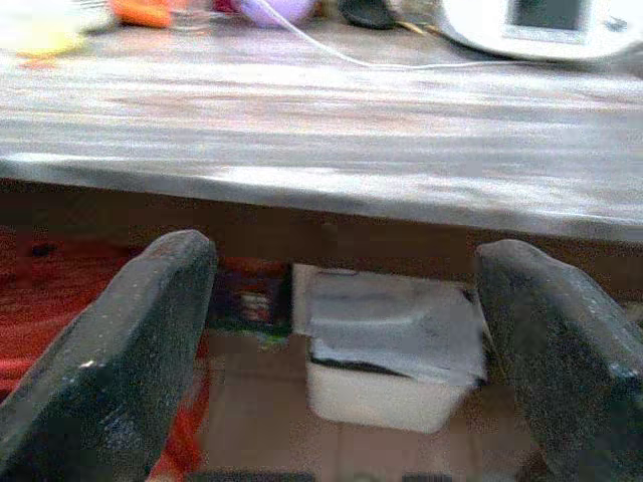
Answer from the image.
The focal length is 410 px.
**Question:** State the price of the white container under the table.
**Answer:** Can't tell from the photo.

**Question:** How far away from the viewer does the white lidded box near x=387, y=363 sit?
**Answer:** 29.3 inches

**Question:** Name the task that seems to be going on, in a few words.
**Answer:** Unclear; gripper open near a table edge.

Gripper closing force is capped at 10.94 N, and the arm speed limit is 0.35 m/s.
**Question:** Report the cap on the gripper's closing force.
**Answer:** The gripper's closing force is capped at 10.94 N.

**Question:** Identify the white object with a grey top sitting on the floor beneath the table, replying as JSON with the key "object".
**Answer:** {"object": "storage container"}

